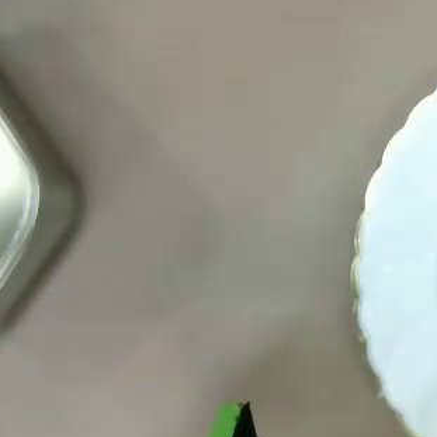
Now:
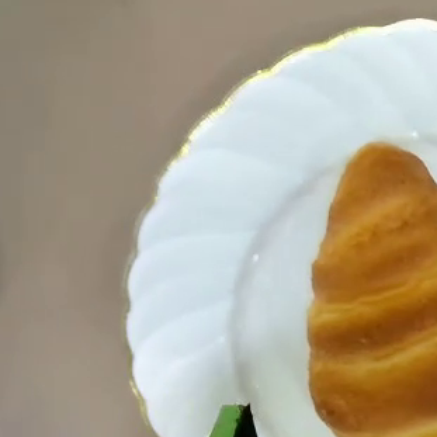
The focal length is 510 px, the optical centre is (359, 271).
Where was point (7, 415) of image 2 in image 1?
[198, 384]
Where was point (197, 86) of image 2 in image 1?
[401, 83]
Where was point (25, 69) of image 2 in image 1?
[241, 66]
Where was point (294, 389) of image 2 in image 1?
out of view
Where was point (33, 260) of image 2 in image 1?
[248, 227]
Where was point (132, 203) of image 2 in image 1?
[350, 173]
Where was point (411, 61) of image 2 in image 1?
out of view
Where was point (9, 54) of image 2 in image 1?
[221, 52]
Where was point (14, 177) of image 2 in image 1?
[231, 155]
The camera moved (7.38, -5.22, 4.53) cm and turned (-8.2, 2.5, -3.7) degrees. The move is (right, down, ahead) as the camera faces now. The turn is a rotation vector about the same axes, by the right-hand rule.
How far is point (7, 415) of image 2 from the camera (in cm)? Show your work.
Match in image 1: (198, 384)
Lens distortion: too large to triangulate
Depth ≈ 19.3 cm
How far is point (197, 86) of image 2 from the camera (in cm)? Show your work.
Match in image 1: (401, 83)
Lens distortion: too large to triangulate
Depth ≈ 16.7 cm
